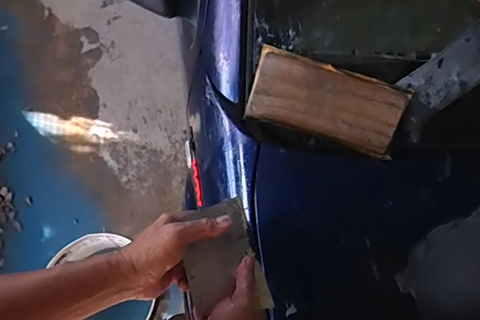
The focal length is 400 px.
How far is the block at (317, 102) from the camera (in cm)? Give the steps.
Edge pixels: (254, 80), (398, 125)
Real span ≈ 23.1 cm
Apparent span = √((398 - 254)² + (125 - 80)²) = 151 px
Distance = focal length · real span / apparent span = 400 · 23.1 / 151 = 61.2 cm
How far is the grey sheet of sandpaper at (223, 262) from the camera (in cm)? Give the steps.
Edge pixels: (232, 198), (265, 309)
Real span ≈ 14.1 cm
Apparent span = √((265 - 232)² + (309 - 198)²) = 116 px
Distance = focal length · real span / apparent span = 400 · 14.1 / 116 = 48.6 cm
